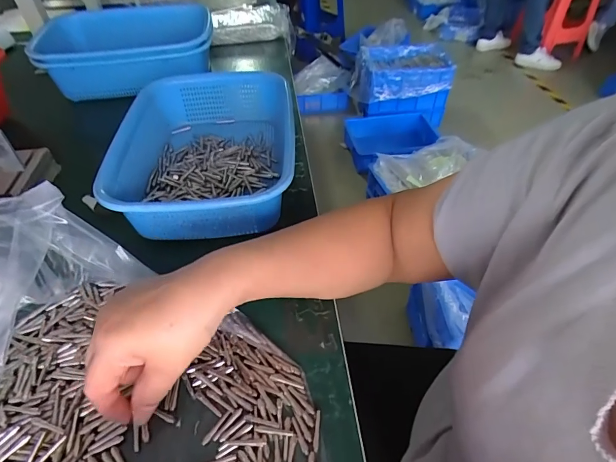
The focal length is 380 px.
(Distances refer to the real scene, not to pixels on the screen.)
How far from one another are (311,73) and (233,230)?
6.863 ft

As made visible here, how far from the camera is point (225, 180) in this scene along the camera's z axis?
494 mm

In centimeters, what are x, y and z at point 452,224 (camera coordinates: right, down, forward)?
(11.1, -0.5, 29.4)

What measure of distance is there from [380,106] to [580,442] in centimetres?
187.5

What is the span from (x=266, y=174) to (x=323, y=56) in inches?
78.93

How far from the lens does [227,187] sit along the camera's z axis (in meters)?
0.484

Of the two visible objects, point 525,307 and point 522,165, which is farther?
point 522,165

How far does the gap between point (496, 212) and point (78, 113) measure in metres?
0.744

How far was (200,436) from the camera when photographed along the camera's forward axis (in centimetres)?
29.8

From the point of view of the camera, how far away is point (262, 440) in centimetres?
28.8

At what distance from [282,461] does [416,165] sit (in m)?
1.287

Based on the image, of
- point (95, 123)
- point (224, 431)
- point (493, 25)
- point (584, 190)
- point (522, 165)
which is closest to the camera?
point (584, 190)

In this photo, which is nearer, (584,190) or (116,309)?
(584,190)

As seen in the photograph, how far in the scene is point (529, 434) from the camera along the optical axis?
0.679 feet

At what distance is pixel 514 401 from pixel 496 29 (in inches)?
108.85

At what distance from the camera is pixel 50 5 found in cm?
114.5

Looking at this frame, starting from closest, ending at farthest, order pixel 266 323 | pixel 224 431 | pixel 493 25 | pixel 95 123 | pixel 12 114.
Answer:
pixel 224 431, pixel 266 323, pixel 12 114, pixel 95 123, pixel 493 25

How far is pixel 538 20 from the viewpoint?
2.167 m

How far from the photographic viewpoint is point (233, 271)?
28.6 centimetres

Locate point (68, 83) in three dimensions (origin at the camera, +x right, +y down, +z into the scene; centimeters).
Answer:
(-40.7, -25.1, 66.7)

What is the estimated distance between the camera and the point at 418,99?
5.999ft

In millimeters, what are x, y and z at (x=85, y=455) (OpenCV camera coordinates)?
(-166, 167, 289)
